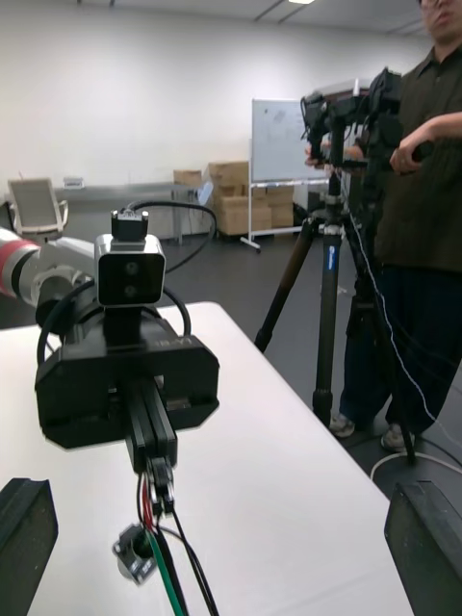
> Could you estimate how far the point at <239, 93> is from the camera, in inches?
196 inches.
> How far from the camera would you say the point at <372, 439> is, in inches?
66 inches.
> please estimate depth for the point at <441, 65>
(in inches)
43 inches.
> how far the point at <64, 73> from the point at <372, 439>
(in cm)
486 centimeters.
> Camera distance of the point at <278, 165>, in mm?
4620 millimeters.
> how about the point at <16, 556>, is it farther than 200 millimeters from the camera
No.
